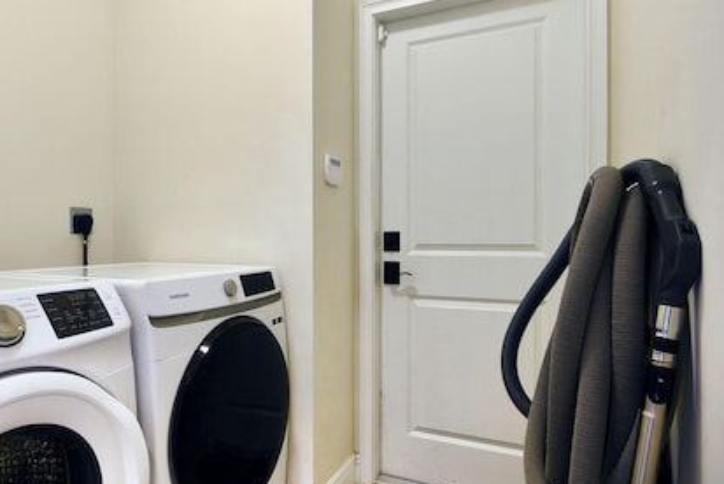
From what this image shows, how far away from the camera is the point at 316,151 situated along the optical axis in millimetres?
1597

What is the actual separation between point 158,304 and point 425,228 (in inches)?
45.0

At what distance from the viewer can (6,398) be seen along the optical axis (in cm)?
71

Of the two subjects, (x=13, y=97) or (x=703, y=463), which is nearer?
(x=703, y=463)

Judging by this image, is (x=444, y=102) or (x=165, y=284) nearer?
(x=165, y=284)

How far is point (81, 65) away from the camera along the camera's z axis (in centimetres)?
175

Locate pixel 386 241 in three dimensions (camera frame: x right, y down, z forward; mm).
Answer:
(88, -12, 1975)

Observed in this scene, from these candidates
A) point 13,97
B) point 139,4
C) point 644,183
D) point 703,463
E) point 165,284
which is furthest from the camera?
point 139,4

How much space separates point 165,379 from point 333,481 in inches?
38.3

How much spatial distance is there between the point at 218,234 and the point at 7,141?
82cm

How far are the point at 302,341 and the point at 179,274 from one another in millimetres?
530

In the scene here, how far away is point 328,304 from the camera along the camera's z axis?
5.68 feet

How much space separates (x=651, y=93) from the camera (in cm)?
111

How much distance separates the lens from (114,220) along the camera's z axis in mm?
1934

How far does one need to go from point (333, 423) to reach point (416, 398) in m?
0.37

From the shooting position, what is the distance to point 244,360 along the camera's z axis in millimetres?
1332

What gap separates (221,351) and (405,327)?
916mm

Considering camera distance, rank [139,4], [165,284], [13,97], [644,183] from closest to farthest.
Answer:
[644,183] → [165,284] → [13,97] → [139,4]

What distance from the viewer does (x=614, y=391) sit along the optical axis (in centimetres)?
77

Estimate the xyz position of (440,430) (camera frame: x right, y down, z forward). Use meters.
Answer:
(0.29, 0.73, 1.95)

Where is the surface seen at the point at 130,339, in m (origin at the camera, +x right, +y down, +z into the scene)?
(-0.55, 0.23, 1.05)

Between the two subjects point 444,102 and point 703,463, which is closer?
point 703,463

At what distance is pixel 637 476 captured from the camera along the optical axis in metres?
0.75
